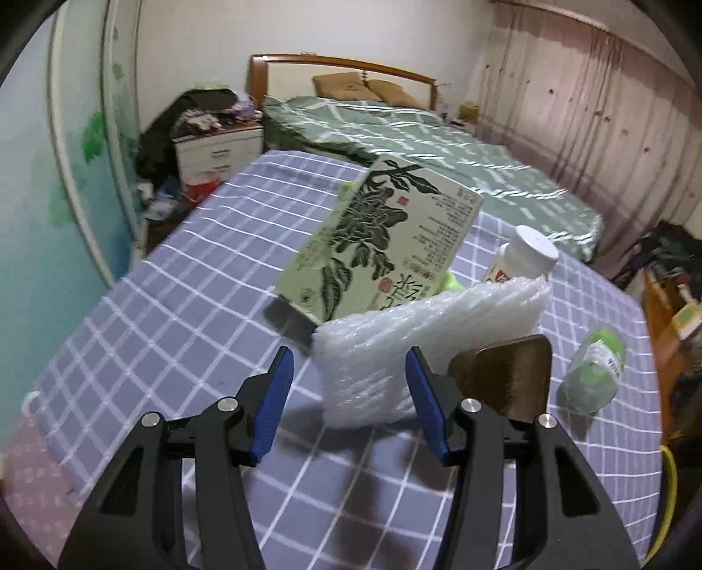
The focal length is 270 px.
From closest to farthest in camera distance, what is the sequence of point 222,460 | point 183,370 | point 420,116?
point 222,460 < point 183,370 < point 420,116

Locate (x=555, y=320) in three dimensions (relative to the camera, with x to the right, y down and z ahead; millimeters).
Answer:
(218, 35, 221)

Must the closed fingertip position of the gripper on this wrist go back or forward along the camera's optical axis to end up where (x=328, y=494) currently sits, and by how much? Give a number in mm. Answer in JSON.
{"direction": "back", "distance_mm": 20}

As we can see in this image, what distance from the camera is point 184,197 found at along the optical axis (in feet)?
4.857

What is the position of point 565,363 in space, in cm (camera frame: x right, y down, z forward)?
(20.4, 7.2, 18.4)

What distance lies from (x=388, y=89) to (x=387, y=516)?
8.529 feet

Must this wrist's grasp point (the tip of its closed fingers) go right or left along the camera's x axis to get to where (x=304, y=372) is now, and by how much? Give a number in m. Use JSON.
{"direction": "left", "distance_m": 0.028}

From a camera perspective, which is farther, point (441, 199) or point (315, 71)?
point (315, 71)

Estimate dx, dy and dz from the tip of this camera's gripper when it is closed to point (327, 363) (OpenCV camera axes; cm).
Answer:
(-1.0, -0.4, -1.8)

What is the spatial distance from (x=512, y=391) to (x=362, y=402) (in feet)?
0.256

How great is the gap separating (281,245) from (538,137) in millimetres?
3142

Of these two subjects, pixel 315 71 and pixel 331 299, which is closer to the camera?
pixel 331 299

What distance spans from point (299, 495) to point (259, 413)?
0.075 metres

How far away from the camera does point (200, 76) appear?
4.177 feet

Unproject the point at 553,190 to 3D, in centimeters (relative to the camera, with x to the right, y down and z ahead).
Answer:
(138.4, -65.1, 133.4)

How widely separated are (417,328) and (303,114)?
1.763 m

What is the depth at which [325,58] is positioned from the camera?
160.0 cm

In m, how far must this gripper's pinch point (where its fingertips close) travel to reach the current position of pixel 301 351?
0.050

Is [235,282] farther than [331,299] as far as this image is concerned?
Yes

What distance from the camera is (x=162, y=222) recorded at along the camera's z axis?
57.09 inches

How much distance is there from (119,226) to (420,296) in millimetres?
1441

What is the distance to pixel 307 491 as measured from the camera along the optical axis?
0.109 meters

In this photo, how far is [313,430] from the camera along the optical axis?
0.134 metres

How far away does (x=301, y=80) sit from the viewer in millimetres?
1641

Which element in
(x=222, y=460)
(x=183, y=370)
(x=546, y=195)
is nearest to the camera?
(x=222, y=460)

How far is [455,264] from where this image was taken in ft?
0.846

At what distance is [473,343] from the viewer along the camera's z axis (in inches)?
4.85
